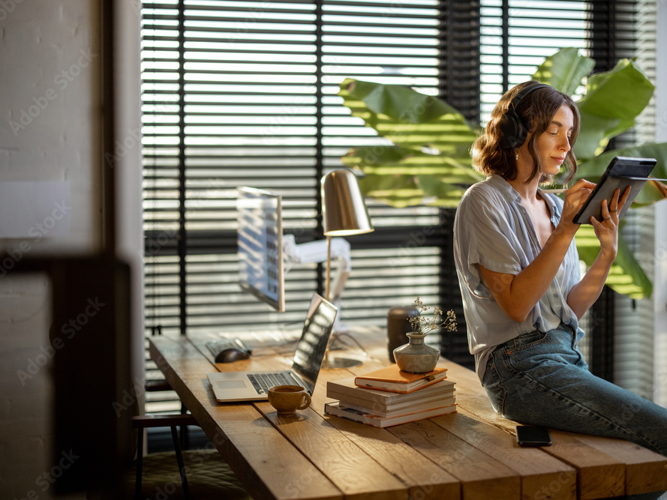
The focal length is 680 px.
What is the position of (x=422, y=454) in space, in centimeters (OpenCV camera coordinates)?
(19, 44, 146)

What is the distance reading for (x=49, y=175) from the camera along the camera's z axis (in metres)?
2.78

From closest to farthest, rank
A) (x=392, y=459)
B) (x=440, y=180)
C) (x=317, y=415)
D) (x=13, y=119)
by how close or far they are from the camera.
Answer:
(x=392, y=459)
(x=317, y=415)
(x=13, y=119)
(x=440, y=180)

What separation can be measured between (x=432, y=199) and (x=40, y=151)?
5.98 feet

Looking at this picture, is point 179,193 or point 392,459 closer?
point 392,459

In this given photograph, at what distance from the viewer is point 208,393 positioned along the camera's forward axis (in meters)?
2.00

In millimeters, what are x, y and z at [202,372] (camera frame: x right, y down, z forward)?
(-444, 414, 2296)

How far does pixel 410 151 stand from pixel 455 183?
372 millimetres

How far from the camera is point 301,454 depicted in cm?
146

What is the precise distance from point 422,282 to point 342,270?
3.01ft

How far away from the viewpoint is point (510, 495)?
4.34 ft

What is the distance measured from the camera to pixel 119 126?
2.95 metres

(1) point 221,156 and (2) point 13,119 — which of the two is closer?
(2) point 13,119

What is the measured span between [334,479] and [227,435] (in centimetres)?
38

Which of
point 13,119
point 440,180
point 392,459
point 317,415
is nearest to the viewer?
point 392,459

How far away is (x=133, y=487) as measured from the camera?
6.80 feet

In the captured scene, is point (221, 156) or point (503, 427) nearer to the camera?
point (503, 427)

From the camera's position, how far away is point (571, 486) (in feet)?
4.43

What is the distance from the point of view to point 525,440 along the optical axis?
4.94ft

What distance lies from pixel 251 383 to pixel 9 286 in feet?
4.25

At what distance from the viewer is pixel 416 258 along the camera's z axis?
144 inches

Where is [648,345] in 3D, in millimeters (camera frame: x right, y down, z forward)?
(1772, 536, 3771)

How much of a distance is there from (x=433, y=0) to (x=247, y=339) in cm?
206
